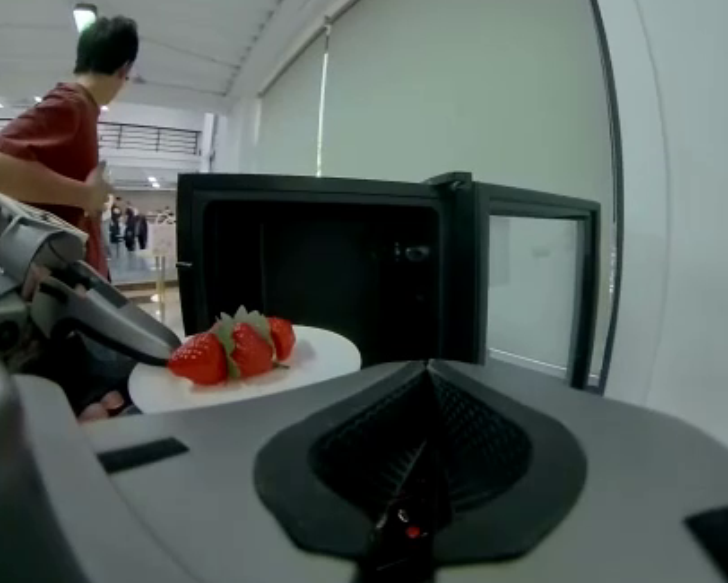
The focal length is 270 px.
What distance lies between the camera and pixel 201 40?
2.03 m

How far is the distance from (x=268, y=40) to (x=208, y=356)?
3269 mm

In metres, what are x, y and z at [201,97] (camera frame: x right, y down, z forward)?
(-2.527, -2.623, 3.167)

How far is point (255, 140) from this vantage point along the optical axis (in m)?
2.96

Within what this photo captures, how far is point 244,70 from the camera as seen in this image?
103.70 inches

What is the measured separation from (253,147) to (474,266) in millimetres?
3496

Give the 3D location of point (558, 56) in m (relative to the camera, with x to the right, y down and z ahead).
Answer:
(0.600, -0.740, 0.511)

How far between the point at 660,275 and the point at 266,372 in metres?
0.71

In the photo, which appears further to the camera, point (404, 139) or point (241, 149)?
point (241, 149)

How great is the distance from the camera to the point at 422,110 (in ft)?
3.33

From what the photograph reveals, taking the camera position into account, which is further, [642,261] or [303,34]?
[303,34]

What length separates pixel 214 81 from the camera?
2936 millimetres

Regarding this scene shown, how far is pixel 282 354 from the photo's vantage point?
201mm

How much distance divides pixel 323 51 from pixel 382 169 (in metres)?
1.29

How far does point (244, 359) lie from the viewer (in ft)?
0.58

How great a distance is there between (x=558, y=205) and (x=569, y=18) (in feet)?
2.60

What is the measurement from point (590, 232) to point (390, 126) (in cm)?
110.7

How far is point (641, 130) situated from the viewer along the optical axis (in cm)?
32.6

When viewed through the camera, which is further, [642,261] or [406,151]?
[406,151]

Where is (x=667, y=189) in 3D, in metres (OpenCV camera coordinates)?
(0.622, -0.181, 0.315)

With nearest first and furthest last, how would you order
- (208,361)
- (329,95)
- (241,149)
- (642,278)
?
1. (208,361)
2. (642,278)
3. (329,95)
4. (241,149)

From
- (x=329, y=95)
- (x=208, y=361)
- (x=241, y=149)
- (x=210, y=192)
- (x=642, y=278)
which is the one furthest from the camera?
(x=241, y=149)

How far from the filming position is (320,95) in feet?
5.49
